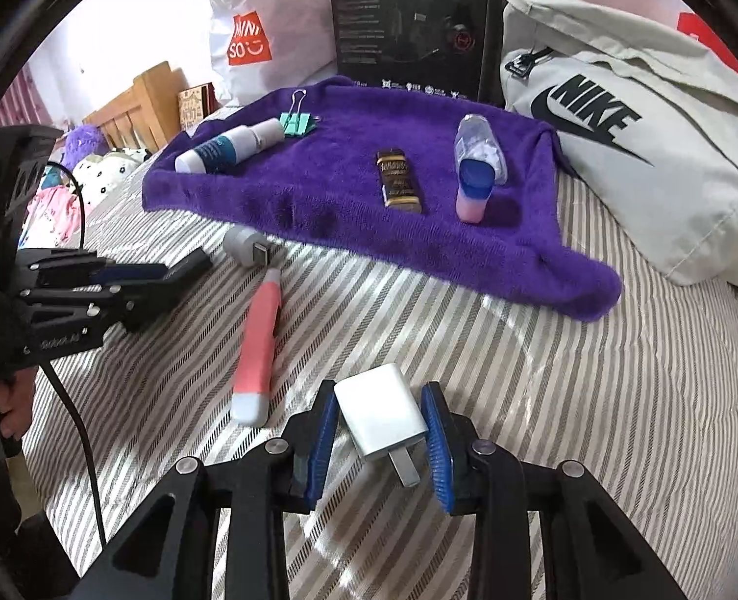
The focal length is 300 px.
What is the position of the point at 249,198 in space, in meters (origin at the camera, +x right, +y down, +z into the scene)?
(-0.077, -0.066, 0.177)

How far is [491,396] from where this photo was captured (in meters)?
0.125

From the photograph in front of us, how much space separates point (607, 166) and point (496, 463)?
24.3cm

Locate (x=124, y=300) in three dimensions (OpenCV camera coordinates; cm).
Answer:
(-14.0, -0.1, 13.0)

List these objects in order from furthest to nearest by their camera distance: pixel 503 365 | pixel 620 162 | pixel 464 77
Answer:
pixel 464 77
pixel 620 162
pixel 503 365

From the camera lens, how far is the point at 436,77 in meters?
0.299

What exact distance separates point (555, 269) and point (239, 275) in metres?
0.177

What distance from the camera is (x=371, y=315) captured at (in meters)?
0.155

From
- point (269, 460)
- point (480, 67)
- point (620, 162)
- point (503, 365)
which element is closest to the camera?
point (269, 460)

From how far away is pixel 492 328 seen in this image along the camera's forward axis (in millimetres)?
144

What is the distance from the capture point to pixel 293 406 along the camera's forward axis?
0.421 ft

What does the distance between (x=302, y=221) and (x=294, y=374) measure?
0.087 meters

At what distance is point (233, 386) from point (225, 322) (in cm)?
4.1

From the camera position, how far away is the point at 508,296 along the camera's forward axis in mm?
143

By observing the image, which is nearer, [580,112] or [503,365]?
[503,365]

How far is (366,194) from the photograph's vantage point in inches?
8.11

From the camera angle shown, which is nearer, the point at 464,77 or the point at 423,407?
the point at 423,407

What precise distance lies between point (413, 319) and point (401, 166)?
12.3 centimetres

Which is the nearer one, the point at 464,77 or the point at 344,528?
the point at 344,528

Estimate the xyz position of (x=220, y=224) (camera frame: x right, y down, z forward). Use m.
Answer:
(-0.116, -0.060, 0.211)

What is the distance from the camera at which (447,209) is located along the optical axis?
19.1 cm

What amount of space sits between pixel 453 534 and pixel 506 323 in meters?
0.106

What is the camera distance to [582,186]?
21.7cm
